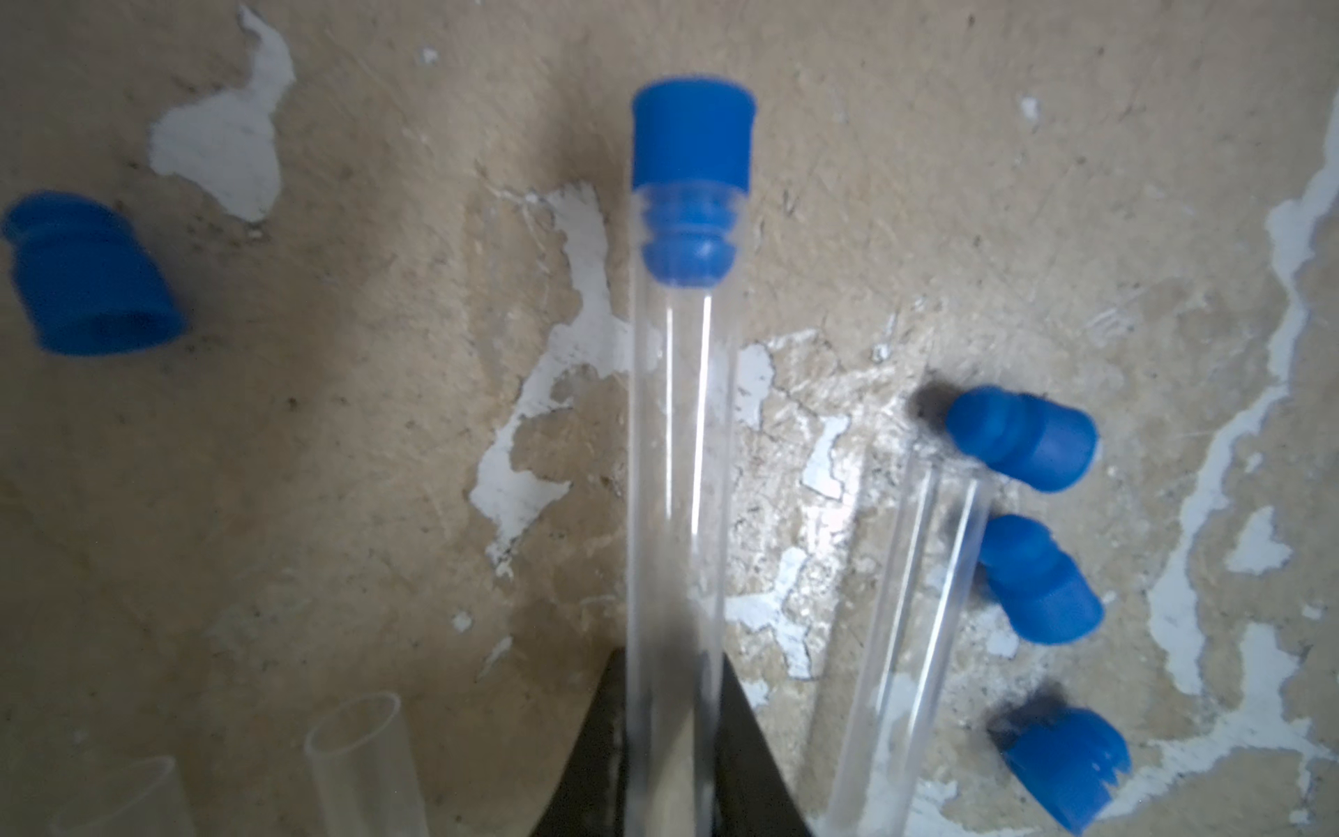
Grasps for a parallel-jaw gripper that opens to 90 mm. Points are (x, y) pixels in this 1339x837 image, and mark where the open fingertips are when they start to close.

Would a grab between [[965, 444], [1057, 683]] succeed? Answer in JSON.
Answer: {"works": false, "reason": "blocked"}

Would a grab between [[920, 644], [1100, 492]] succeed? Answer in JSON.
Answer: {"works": true}

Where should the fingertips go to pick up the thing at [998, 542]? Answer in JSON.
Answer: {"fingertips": [[935, 614], [1082, 512]]}

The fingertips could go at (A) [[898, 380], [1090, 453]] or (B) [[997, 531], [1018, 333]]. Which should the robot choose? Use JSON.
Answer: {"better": "A", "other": "blocked"}

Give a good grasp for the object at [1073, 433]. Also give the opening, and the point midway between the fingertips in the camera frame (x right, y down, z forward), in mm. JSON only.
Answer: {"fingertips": [[891, 502], [1108, 363]], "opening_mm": 52, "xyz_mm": [67, 4, 95]}

